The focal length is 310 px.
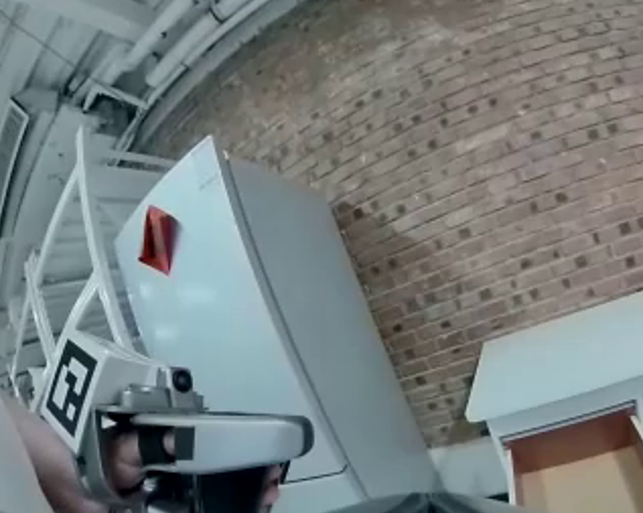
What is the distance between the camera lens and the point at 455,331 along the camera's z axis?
1.023 meters

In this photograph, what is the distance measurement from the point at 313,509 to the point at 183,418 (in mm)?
723

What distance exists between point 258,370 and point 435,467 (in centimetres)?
89.2

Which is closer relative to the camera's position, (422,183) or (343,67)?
(422,183)

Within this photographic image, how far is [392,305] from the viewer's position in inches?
45.47

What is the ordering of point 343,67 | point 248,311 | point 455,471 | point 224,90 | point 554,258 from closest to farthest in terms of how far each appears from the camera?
1. point 248,311
2. point 554,258
3. point 455,471
4. point 343,67
5. point 224,90

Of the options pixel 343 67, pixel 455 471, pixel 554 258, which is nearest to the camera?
pixel 554 258

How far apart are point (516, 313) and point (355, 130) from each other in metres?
0.944

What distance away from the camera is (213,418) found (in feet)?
0.554

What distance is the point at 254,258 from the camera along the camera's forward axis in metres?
0.727

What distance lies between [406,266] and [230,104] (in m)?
1.241

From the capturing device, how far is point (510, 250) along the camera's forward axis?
0.935 m

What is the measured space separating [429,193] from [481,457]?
108.0 cm

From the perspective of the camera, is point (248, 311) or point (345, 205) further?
point (345, 205)

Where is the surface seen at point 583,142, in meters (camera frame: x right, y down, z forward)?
(0.842, -0.459, 0.818)

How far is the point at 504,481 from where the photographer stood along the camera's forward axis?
0.874 metres

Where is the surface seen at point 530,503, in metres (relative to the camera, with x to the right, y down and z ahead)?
(0.401, 0.504, 0.392)

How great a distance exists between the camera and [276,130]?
4.803ft

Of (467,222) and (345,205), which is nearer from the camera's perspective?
(467,222)

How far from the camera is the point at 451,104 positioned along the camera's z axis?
1068mm

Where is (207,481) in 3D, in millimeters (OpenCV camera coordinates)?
(-93, 150, 189)

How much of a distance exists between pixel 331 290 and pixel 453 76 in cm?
91.9

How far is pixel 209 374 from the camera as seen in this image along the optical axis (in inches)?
30.46
